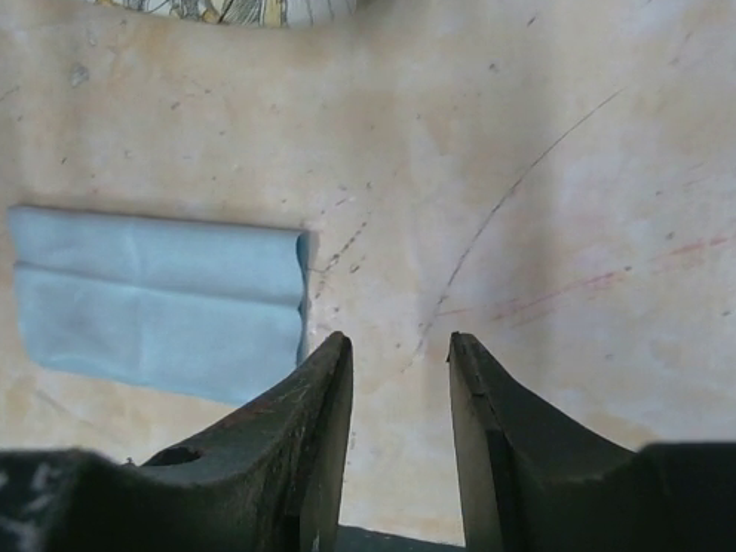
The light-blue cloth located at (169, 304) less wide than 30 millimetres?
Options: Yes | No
No
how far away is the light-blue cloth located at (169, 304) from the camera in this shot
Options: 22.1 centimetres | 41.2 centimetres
22.1 centimetres
